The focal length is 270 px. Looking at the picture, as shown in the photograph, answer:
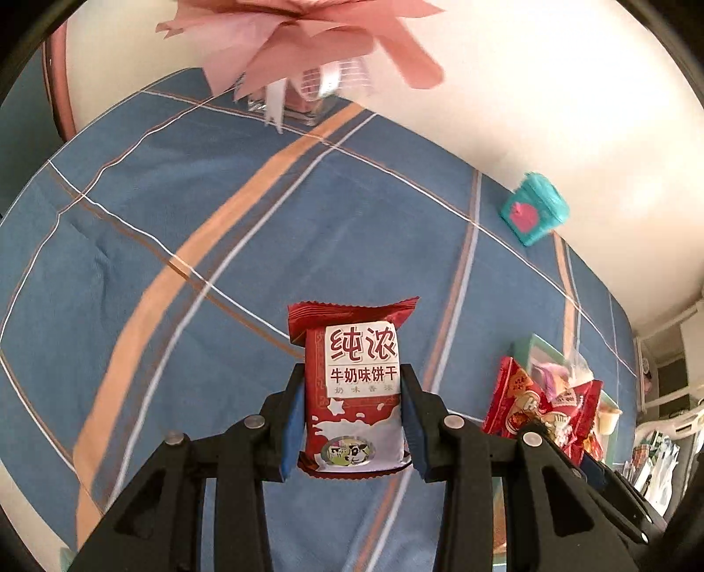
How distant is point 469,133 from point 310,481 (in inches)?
19.43

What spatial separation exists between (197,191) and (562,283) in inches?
19.91

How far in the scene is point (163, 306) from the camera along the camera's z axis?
0.559ft

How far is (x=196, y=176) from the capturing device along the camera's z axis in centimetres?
22.4

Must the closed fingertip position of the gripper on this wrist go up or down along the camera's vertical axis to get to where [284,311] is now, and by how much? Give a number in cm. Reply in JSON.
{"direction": "up", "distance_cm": 2.8}

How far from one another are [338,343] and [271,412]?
0.040 meters

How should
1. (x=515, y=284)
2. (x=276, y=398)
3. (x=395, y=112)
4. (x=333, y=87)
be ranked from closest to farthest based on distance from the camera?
(x=276, y=398) < (x=333, y=87) < (x=515, y=284) < (x=395, y=112)

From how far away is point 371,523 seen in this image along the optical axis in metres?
0.150

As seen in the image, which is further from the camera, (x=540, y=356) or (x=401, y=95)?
(x=401, y=95)

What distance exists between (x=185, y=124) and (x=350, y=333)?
36.5 cm

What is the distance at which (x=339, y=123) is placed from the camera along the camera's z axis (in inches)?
12.85

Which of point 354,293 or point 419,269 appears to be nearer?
point 354,293

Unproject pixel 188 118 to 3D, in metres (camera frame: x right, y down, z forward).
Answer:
(-0.226, -0.256, 0.260)

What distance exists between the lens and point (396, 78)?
31.2 cm

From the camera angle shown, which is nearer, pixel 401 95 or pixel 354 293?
pixel 354 293

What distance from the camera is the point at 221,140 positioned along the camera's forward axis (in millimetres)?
255

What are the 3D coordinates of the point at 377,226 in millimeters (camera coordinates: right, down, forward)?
(27, -75, 258)

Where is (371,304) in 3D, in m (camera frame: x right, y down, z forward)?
(0.017, 0.001, 0.223)

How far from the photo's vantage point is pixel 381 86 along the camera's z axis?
330mm

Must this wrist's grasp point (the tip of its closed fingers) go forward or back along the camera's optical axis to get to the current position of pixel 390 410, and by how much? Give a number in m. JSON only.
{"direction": "back", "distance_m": 0.030}

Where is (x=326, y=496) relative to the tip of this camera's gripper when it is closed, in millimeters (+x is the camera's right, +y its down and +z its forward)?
(-17, 101, 22)

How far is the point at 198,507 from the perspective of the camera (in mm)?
50

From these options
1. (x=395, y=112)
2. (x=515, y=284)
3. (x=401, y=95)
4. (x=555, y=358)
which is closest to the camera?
(x=555, y=358)

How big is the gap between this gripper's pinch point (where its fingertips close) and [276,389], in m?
0.072

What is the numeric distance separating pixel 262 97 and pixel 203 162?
98mm

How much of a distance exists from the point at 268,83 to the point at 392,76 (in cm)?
25.3

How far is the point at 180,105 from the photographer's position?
270 mm
